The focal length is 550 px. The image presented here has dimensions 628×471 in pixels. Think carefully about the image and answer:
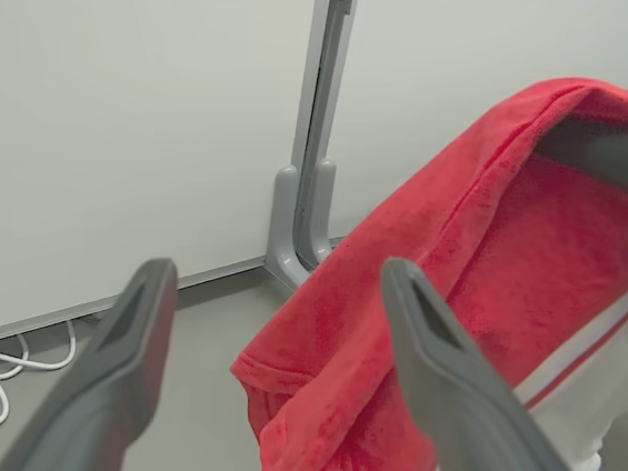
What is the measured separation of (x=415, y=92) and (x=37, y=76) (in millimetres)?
597

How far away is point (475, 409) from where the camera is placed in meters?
0.066

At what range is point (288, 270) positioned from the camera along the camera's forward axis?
90.0 cm

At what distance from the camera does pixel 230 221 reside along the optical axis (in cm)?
82.8

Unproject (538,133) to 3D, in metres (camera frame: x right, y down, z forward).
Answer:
(0.065, -0.030, 0.160)

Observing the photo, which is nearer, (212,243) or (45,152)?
(45,152)

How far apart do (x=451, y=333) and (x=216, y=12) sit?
2.144 ft

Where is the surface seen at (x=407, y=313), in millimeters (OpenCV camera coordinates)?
(14, 12, 84)

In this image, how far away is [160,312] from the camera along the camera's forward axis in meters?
0.089

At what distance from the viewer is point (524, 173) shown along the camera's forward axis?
0.186m

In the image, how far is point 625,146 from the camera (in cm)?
16.6

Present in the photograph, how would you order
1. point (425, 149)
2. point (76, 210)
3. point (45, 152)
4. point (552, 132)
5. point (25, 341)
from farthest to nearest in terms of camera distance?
1. point (425, 149)
2. point (25, 341)
3. point (76, 210)
4. point (45, 152)
5. point (552, 132)

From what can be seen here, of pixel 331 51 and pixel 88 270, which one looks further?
pixel 331 51

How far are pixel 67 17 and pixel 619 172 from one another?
0.563m

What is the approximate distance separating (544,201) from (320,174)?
2.340 ft

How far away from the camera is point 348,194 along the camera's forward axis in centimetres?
96.6

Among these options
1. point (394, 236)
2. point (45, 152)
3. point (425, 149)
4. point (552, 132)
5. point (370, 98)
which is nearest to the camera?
point (552, 132)

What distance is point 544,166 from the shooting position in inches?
7.26

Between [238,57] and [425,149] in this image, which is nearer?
[238,57]

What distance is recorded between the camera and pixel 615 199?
0.181m

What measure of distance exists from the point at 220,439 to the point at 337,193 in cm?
45.2

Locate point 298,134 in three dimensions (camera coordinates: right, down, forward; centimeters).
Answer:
(-2.3, -15.4, 83.0)

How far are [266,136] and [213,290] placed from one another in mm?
302
